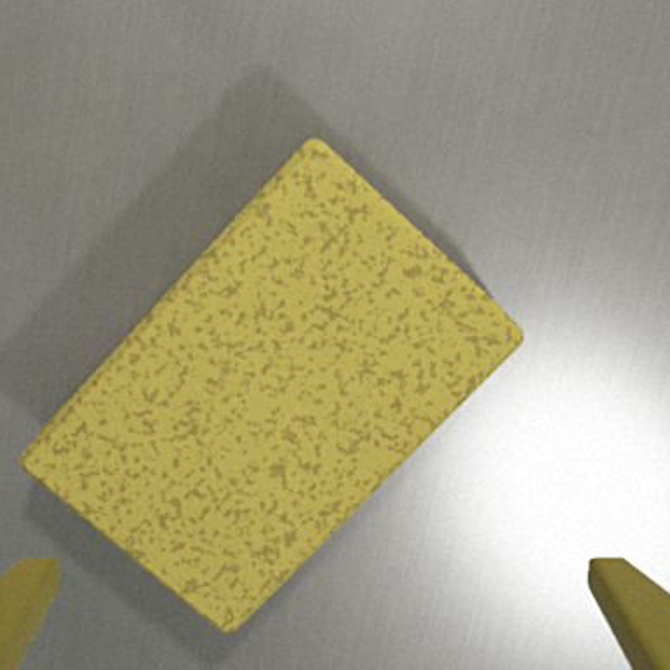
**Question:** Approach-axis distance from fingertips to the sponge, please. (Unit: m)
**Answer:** approx. 0.089 meters

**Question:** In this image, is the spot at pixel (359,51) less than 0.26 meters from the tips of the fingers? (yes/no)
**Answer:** yes

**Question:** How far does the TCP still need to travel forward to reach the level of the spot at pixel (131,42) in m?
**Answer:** approx. 0.119 meters

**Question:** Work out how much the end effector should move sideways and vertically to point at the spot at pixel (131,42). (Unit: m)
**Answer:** 0.051 meters to the left, then 0.082 meters up

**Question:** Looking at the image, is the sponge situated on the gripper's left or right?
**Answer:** left

